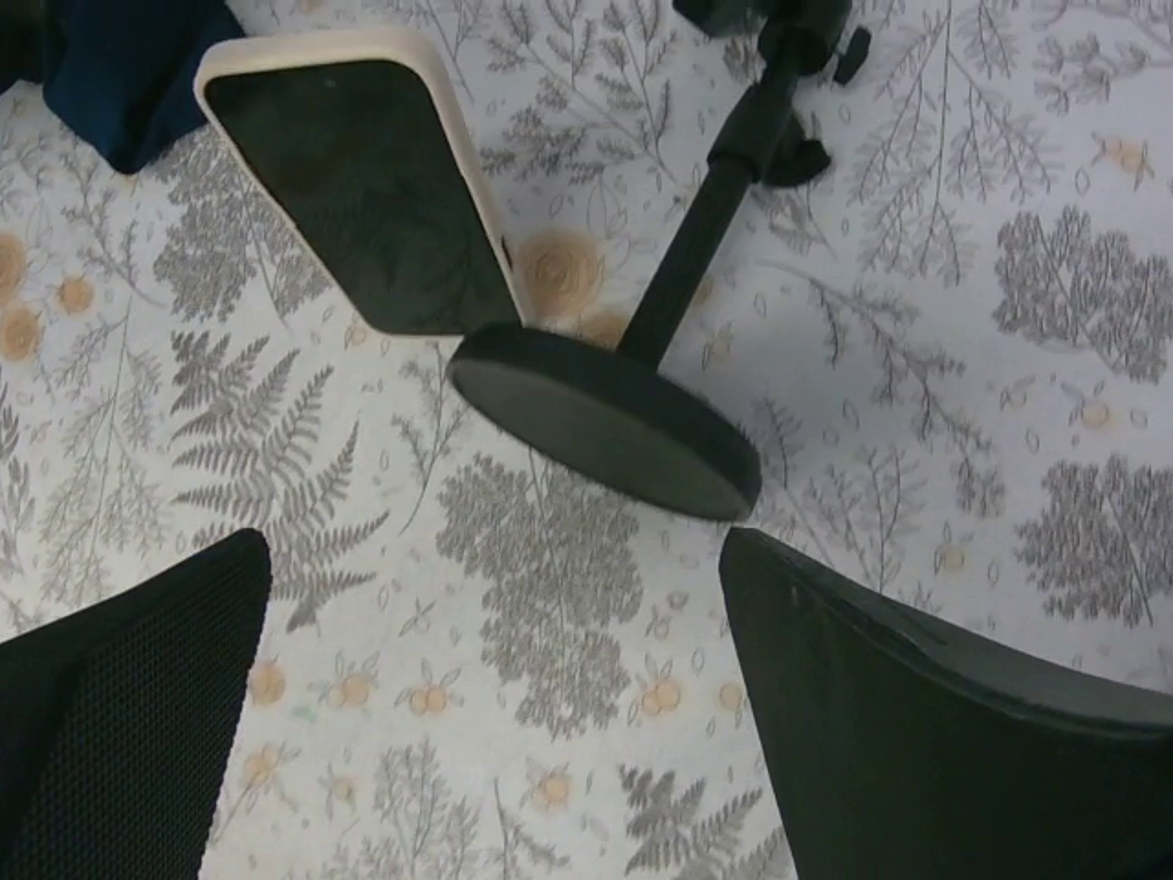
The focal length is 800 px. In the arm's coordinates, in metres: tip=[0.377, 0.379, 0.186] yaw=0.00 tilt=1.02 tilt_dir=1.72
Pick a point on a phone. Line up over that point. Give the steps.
Phone: at (330, 101)
Spot straight below the gripper: (610, 548)
Error right in the picture ≈ -0.061 m
Error up in the picture ≈ 0.126 m
Picture right, in the arm's axes = (cos(yaw), sin(yaw)) = (cos(0.00), sin(0.00)) = (1.000, 0.000)
Picture up, in the arm's axes = (-sin(yaw), cos(yaw)) = (0.000, 1.000)
Move = error right × picture right + error up × picture up = -0.061 × (1.000, 0.000) + 0.126 × (0.000, 1.000) = (-0.061, 0.126) m
Goal = tip + move = (0.377, 0.379) + (-0.061, 0.126) = (0.316, 0.505) m
Distance to move = √((-0.061)² + 0.126²) = 0.140 m
Lined up before the move (within 0.02 m)? 0.140 ≥ 0.02, so no
